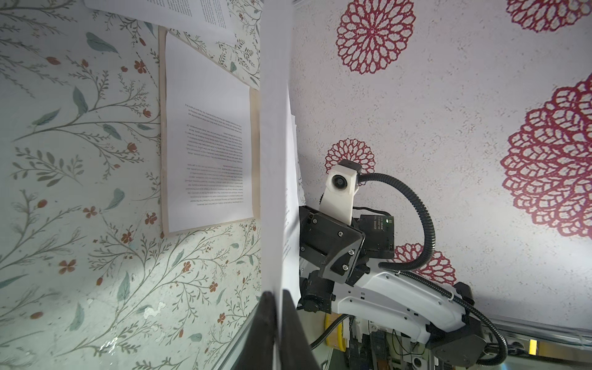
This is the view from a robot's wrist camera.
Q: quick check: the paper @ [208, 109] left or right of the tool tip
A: Left
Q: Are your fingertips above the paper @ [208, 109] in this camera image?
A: No
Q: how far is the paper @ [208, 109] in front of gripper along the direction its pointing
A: 35.5 centimeters
